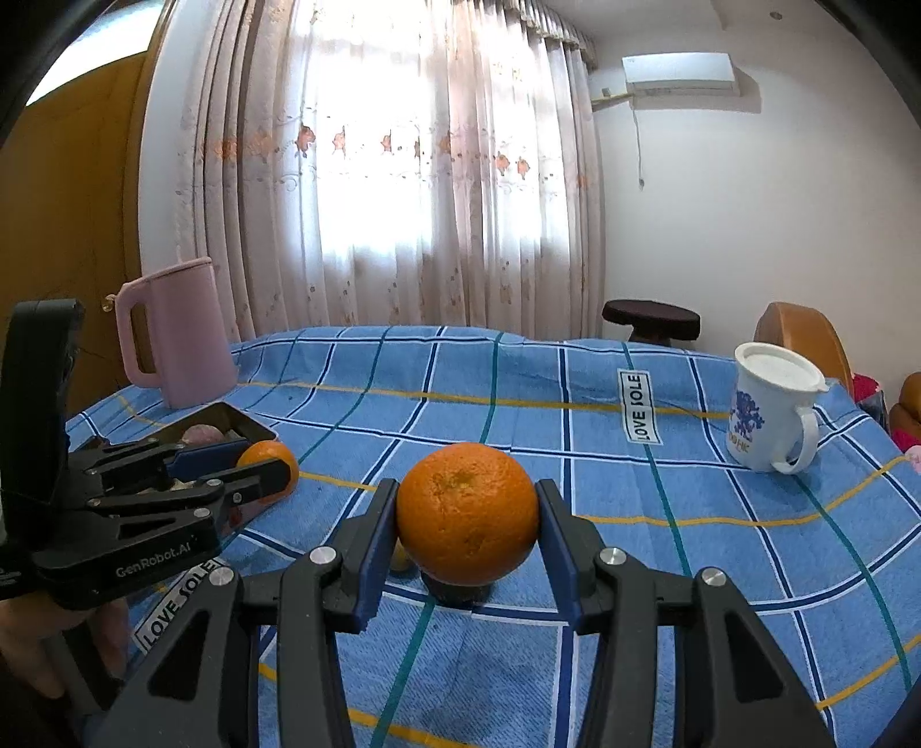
To slide the smaller orange at (263, 450) until it touches the big orange at (465, 502), which way, right or left, must the smaller orange at (263, 450) be pushed as seen in the image?
A) left
B) right
B) right
If the big orange at (465, 502) got shoved away from the smaller orange at (263, 450), would it move to the right from the camera's view?
A) no
B) yes
B) yes
By the rule that equal-sized things look smaller with distance, which of two equal-sized objects at these positions would seem smallest, the big orange at (465, 502) or the smaller orange at (263, 450)?
A) the smaller orange
B) the big orange
A) the smaller orange
If the big orange at (465, 502) were perfectly sharp in this shot, would any blur on the smaller orange at (263, 450) come from it being in front of the focus or behind the focus?
A) in front of the focus
B) behind the focus
B) behind the focus
